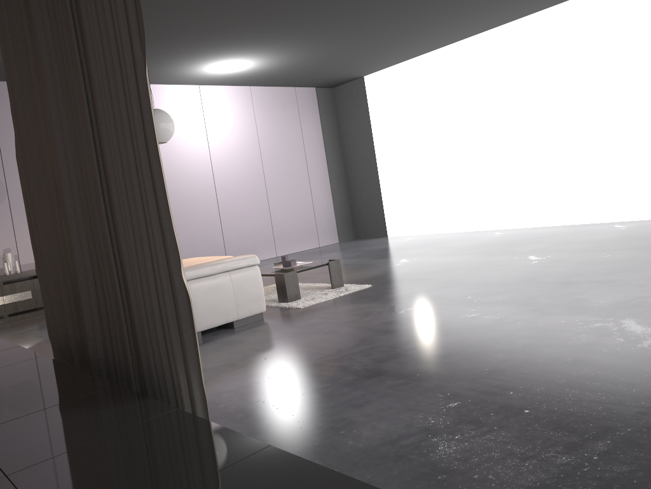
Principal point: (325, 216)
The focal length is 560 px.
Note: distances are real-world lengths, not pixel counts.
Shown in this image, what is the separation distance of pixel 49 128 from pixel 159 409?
5.60 feet

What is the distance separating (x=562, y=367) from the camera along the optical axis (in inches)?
98.1

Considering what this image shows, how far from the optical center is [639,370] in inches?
91.4

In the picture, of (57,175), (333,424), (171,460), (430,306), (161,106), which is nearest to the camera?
(171,460)

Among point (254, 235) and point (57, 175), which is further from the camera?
point (254, 235)

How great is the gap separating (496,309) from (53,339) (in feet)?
9.08

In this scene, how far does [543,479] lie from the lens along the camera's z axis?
1.63 meters

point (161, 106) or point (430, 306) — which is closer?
point (430, 306)

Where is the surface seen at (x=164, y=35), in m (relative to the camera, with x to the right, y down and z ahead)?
(-1.83, -2.06, 6.41)

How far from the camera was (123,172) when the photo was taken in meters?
2.25

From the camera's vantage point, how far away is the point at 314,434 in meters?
2.18

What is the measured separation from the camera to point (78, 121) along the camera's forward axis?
2569mm

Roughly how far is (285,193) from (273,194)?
0.87 ft

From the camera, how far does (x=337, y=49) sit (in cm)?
818

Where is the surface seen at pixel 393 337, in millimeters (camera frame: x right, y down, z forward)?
(410, 732, 3408)

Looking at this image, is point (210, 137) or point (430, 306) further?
point (210, 137)

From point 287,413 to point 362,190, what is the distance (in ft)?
28.1

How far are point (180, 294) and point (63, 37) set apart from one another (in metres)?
1.39

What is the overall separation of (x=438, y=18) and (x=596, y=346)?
18.7 ft

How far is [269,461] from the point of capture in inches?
52.6

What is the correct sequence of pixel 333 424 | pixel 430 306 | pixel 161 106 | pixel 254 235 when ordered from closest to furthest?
pixel 333 424
pixel 430 306
pixel 161 106
pixel 254 235

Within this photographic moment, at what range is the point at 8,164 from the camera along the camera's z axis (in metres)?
7.21

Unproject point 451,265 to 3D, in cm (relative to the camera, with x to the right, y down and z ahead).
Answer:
(131, 51, 586)
